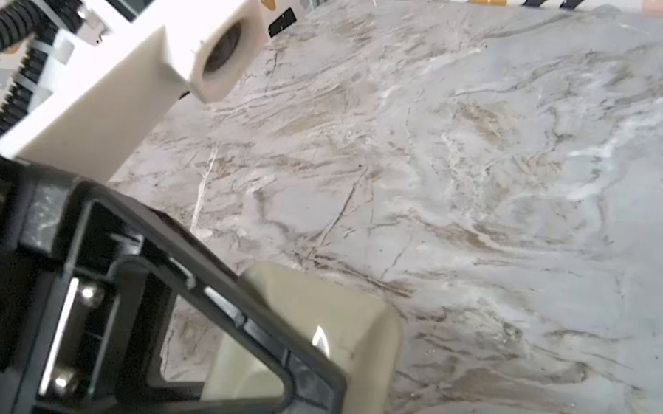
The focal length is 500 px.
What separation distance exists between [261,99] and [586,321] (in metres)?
0.405

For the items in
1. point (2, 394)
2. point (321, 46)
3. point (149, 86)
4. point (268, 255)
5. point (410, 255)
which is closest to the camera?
point (2, 394)

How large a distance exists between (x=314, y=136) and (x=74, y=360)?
39.9cm

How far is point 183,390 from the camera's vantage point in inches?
5.97

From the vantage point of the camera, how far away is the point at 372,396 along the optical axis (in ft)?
0.442

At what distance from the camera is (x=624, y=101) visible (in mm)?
435

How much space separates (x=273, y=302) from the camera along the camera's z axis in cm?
13.5

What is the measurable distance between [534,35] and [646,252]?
288 mm

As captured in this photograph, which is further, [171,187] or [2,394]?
[171,187]

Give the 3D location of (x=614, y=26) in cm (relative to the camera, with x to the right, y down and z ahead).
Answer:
(25.4, -15.5, 52.1)

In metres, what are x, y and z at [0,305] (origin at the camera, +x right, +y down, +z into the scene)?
(-0.077, 0.021, 0.103)

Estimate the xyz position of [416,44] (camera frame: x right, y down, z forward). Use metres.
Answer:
(0.088, -0.170, 0.592)

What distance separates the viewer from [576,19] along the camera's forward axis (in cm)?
54.9

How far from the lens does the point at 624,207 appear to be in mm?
353

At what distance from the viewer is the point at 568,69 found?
0.485 meters

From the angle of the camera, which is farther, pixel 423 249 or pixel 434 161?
pixel 434 161

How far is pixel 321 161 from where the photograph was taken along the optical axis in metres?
0.463

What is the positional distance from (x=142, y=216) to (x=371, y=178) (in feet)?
1.047

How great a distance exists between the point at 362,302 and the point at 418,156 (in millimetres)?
311

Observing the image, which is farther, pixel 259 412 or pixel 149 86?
pixel 149 86

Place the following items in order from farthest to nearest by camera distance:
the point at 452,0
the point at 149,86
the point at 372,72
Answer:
1. the point at 452,0
2. the point at 372,72
3. the point at 149,86

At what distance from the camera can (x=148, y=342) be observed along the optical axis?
152 mm

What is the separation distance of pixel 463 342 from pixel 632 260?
0.355 ft
